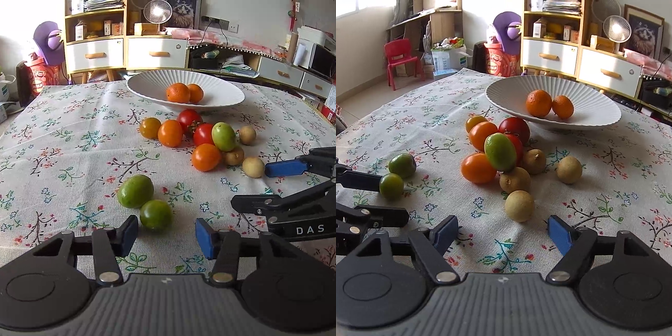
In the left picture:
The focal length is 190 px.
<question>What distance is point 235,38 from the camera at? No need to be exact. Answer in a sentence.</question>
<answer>The camera is 106 cm from point 235,38.</answer>
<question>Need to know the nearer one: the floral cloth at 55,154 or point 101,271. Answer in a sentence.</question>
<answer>Point 101,271 is nearer.</answer>
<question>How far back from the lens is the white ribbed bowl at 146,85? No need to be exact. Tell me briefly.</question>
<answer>Around 34 cm.</answer>
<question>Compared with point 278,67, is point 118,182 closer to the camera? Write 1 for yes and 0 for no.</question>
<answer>1</answer>
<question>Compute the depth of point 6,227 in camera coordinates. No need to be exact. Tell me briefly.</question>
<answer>Roughly 14 cm.</answer>
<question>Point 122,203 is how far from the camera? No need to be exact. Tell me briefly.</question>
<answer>Around 16 cm.</answer>
